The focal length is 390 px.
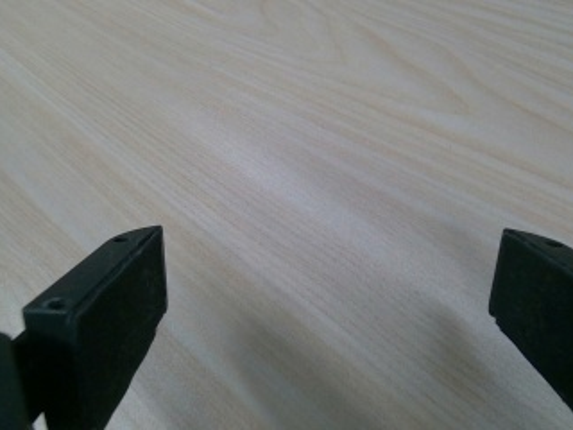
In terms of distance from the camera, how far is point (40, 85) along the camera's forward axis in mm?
182

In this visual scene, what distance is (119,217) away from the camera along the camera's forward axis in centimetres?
14.3

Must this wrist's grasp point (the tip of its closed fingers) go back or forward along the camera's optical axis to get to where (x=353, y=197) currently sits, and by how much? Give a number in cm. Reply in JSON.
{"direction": "forward", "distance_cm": 2.6}

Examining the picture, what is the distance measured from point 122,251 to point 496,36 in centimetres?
17.6

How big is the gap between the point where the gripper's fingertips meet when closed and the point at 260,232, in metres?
0.030

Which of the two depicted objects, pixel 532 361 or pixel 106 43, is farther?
pixel 106 43

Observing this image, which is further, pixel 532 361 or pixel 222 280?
pixel 222 280

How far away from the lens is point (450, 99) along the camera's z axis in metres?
0.154

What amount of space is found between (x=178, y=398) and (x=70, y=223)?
77 millimetres

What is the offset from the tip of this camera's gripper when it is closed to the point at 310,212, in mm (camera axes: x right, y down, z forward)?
(-1, -7, 25)

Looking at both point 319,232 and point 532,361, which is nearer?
point 532,361

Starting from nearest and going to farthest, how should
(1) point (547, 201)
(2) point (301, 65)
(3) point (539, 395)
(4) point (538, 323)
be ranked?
(4) point (538, 323) → (3) point (539, 395) → (1) point (547, 201) → (2) point (301, 65)

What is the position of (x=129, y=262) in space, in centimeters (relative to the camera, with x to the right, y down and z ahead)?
(-3.0, 0.9, 7.5)

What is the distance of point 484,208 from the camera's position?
131 mm

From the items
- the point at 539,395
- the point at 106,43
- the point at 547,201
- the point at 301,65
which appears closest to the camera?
the point at 539,395

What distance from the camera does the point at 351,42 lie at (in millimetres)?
176

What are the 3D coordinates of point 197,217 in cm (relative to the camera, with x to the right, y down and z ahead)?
(-3.2, 0.1, 14.0)

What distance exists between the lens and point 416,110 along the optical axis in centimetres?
15.4

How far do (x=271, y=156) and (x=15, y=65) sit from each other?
0.143 metres

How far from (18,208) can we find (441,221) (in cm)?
15.6

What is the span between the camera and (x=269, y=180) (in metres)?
0.145

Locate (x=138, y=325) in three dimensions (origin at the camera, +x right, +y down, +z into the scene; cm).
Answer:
(-3.0, 2.2, 7.9)

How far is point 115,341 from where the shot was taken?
0.229 feet

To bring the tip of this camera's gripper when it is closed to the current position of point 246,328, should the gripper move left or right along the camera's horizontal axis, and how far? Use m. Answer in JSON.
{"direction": "left", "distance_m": 0.022}

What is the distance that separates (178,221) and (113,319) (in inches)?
2.91

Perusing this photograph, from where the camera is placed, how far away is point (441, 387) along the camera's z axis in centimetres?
10.7
